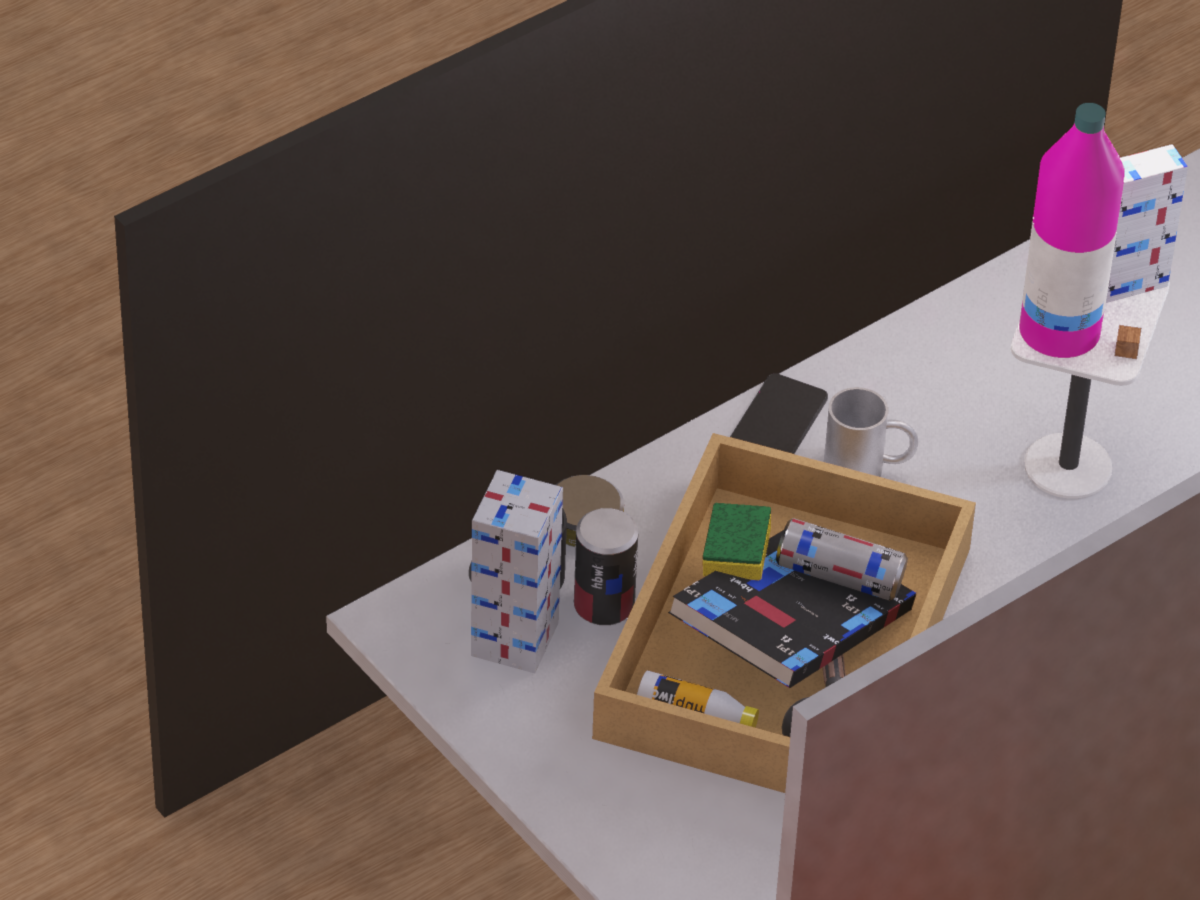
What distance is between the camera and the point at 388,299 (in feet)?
16.854

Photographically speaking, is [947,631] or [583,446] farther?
[583,446]

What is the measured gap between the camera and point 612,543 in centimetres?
472.4

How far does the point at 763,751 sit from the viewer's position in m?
4.616

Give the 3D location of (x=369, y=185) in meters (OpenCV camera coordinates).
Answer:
(-0.257, -0.295, 4.988)

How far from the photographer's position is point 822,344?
18.948 feet

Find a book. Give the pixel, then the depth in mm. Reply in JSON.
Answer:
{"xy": [785, 617], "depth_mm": 4723}

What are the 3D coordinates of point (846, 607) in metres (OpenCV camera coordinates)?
(0.263, 0.168, 4.765)

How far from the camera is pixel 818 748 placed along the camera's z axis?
4.018 m

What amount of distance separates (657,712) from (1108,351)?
0.629m

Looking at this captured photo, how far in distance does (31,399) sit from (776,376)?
1325 mm

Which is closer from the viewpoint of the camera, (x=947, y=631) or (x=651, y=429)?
(x=947, y=631)

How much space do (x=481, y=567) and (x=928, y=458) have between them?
0.601m

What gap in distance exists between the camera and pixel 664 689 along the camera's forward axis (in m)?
4.683

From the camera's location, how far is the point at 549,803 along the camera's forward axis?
4634mm

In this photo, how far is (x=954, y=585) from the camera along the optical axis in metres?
4.848

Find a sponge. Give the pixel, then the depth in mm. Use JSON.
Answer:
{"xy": [737, 540], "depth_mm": 4781}

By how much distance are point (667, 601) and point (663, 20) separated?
0.730 meters

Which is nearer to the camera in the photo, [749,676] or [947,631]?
[947,631]
